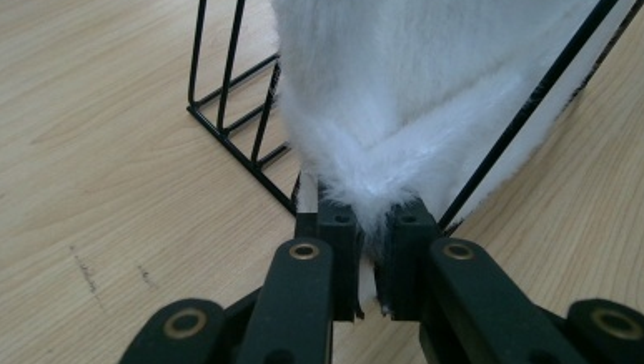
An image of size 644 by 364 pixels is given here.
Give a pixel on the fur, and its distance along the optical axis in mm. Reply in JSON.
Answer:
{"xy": [420, 75], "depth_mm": 95}

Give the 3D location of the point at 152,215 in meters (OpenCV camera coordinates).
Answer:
(-0.087, 0.017, 0.186)

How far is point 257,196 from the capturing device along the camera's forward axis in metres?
0.190

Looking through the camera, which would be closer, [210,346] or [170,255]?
[210,346]

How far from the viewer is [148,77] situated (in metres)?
0.239

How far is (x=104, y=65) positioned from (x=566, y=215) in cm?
29.7

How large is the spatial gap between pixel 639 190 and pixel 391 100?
0.571 feet

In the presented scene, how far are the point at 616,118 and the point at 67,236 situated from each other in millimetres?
311

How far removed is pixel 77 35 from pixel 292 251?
28.8 cm

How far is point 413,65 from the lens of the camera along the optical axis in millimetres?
94

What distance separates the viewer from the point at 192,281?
16.8cm

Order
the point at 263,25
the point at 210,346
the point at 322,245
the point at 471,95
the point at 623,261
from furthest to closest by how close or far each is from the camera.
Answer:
the point at 263,25, the point at 623,261, the point at 471,95, the point at 322,245, the point at 210,346

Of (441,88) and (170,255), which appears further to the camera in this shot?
(170,255)

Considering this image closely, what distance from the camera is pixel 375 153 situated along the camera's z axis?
93 mm

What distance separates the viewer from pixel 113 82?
0.237 m

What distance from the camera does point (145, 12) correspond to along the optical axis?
27.7 centimetres

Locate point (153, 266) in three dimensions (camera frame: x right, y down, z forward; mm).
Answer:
(-80, 40, 172)

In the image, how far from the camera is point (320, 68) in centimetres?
9.3
